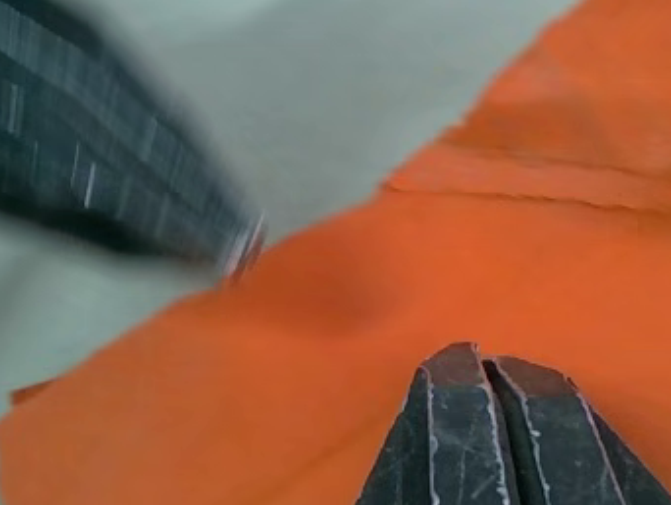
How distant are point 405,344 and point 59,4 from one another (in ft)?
0.213

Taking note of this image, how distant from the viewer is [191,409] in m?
0.112

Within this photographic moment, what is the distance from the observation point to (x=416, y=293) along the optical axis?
0.114 meters

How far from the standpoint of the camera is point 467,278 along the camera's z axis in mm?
113

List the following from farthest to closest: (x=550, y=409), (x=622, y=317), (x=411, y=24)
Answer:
(x=411, y=24)
(x=622, y=317)
(x=550, y=409)

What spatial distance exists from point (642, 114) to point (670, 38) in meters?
0.018

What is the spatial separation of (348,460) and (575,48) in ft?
0.258

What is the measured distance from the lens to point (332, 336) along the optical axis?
0.372ft

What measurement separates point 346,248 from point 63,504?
0.181ft

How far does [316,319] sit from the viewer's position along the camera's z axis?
0.384 ft

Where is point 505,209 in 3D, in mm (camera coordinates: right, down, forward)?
(26, -7, 117)

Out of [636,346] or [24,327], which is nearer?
[636,346]

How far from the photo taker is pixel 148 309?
0.133m

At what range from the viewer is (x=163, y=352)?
0.121 metres

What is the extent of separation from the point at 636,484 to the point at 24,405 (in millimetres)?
99

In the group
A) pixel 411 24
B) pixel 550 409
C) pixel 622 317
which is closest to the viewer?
pixel 550 409

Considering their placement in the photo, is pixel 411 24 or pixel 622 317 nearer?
pixel 622 317

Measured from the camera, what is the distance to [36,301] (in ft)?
0.460

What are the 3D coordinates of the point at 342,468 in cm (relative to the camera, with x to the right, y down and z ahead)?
(0.1, 2.9, 10.2)

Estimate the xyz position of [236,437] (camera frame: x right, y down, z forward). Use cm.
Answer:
(-1.3, 2.5, 10.7)

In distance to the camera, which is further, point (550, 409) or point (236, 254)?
point (236, 254)

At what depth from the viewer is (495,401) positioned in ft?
0.249
